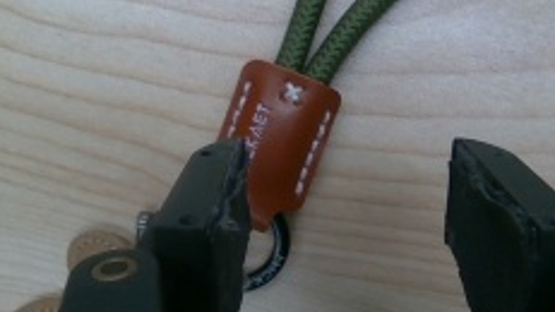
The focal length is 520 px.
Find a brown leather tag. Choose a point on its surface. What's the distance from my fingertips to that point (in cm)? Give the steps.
Where the fingertips would meet: at (347, 190), depth ≈ 11.2 cm
Brown leather tag: at (284, 135), depth ≈ 12.3 cm
Ahead = object depth - fingertip depth = 12.3 - 11.2 = 1.1 cm
Right of the fingertips ≈ -1.4 cm
Down from the fingertips ≈ -1.2 cm
Straight-line distance = sqrt(ahead^2 + right^2 + down^2) = sqrt(1.1^2 + (-1.4)^2 + (-1.2)^2) = 2.1 cm
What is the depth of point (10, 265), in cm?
14.0
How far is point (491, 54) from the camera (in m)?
0.131
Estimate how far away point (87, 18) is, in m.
0.136
